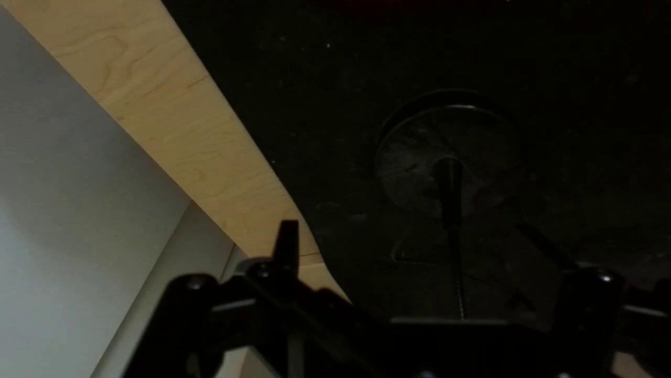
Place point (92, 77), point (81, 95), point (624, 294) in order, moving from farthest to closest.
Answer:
point (81, 95), point (92, 77), point (624, 294)

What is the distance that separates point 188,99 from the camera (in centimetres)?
32.7

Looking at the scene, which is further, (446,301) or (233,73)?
(446,301)

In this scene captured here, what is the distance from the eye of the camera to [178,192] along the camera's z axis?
0.854m

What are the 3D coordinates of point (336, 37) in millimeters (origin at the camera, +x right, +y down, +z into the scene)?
(0, -104, 262)

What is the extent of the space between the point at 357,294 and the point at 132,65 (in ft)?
1.158

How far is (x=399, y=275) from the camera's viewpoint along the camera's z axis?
1.468 ft

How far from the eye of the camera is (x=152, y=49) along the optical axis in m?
0.298

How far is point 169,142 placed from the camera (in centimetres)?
36.8

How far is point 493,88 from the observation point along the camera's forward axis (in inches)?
10.54

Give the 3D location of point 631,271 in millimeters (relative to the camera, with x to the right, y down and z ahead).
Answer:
(285, 78, 373)

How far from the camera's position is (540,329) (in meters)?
0.460

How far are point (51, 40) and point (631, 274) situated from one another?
558 mm

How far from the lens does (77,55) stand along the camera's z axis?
0.315 metres

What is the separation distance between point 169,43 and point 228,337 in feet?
0.834

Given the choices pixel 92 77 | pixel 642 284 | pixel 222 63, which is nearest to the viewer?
pixel 222 63

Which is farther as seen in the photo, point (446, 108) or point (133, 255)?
point (133, 255)

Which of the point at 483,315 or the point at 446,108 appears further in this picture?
the point at 483,315

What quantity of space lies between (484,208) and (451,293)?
0.505ft

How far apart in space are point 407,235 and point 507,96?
0.176 metres

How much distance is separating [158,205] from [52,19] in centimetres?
54.9

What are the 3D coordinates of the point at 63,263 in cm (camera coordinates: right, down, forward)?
(-43.4, 11.5, 61.2)

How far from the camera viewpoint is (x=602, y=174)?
301 mm
